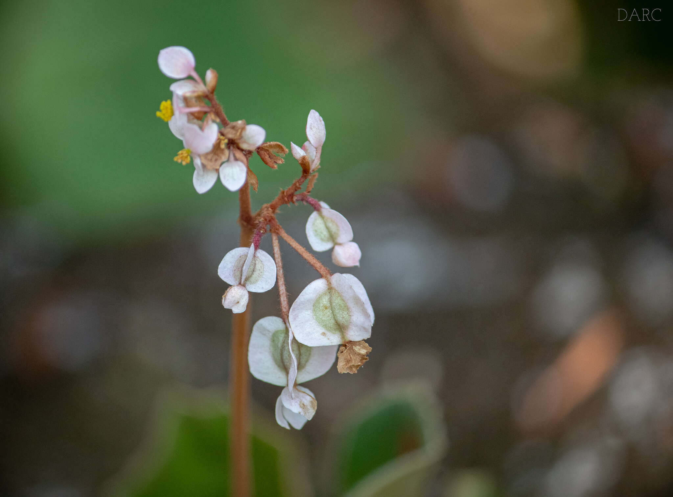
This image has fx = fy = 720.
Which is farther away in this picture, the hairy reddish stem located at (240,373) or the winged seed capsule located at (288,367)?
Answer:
the hairy reddish stem
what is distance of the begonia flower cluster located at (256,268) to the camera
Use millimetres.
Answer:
122 millimetres
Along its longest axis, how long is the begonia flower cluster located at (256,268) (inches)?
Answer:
2.6 inches
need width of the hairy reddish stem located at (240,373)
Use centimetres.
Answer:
0.4 centimetres
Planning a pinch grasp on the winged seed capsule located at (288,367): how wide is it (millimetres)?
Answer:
15 millimetres
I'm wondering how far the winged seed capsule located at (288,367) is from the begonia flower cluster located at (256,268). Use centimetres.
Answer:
1.9 centimetres
